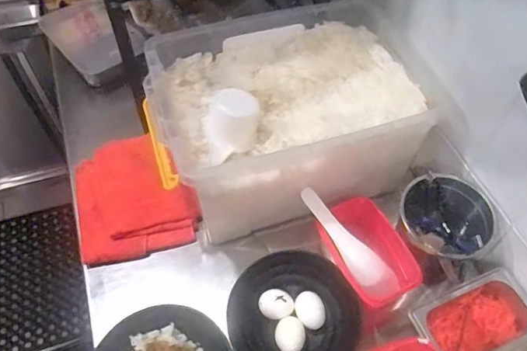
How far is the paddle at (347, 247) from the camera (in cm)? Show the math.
Endpoints: (303, 189), (390, 295)
Actual size ≈ 20.4 cm
Size in pixels = √((390 - 303)² + (295 - 189)²) = 137 px
Focal length ≈ 460 px
Depth = focal length · actual size / size in pixels = 460 · 20.4 / 137 = 68.5 cm
